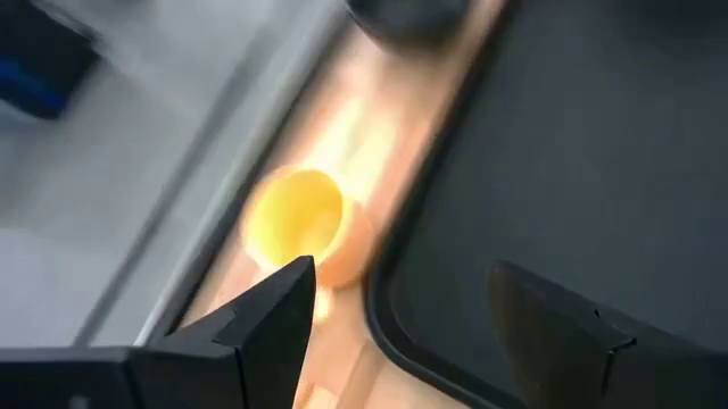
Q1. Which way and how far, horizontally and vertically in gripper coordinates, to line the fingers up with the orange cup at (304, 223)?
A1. left by 0.069 meters, down by 0.073 meters

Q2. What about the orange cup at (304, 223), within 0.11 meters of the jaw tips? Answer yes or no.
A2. no

